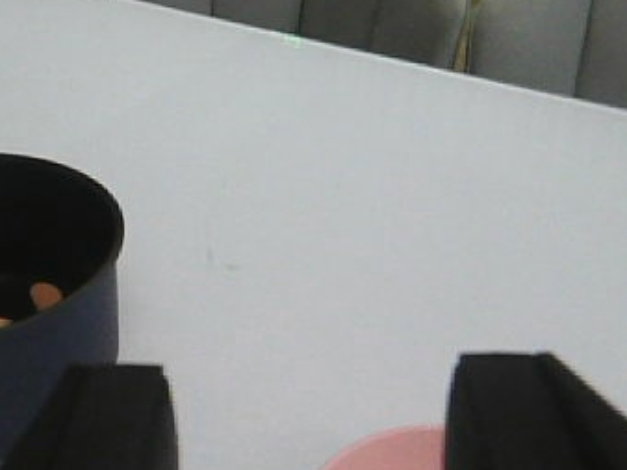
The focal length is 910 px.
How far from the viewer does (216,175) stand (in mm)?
688

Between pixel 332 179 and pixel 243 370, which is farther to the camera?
pixel 332 179

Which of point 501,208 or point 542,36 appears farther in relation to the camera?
point 542,36

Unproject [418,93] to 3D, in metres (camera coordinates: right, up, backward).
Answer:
(0.097, 0.131, -0.841)

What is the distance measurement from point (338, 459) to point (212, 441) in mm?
102

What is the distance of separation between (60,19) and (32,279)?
47.0 centimetres

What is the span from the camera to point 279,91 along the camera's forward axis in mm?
825

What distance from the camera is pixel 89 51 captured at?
0.873 metres

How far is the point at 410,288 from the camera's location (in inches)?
23.08

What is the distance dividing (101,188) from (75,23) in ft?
1.640

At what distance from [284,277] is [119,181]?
0.167 m

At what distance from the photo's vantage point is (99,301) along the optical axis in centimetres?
44.1

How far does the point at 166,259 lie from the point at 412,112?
12.16 inches

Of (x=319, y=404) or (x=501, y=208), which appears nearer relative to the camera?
(x=319, y=404)

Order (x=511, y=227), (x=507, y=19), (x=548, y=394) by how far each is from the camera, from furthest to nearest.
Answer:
(x=507, y=19) > (x=511, y=227) > (x=548, y=394)

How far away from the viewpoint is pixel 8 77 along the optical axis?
81.2 centimetres

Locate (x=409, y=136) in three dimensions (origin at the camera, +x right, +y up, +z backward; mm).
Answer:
(81, 83, -768)

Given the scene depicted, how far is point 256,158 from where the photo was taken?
0.715 meters

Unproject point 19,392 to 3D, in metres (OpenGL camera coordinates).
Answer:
(-0.133, -0.071, -0.418)

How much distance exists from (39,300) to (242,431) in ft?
0.497

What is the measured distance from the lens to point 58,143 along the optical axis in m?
0.712

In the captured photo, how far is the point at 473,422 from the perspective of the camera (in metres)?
0.101

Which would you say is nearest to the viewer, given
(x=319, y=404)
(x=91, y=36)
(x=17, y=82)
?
(x=319, y=404)
